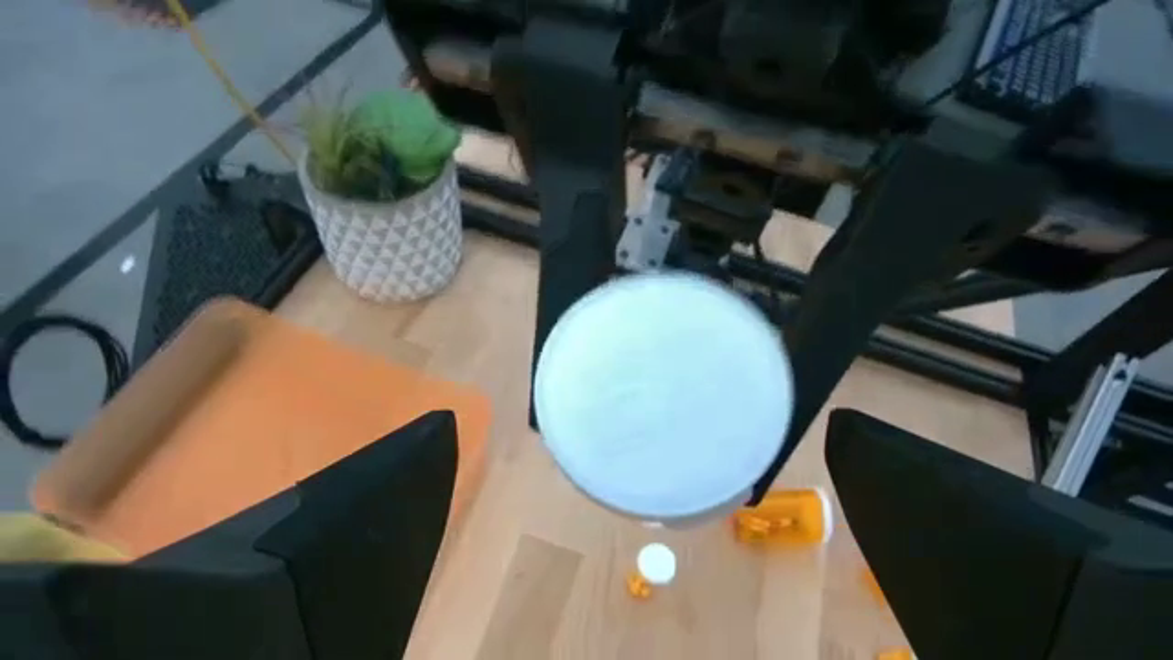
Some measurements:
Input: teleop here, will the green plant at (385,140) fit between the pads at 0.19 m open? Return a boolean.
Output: True
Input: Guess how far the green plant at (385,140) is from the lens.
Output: 0.472 m.
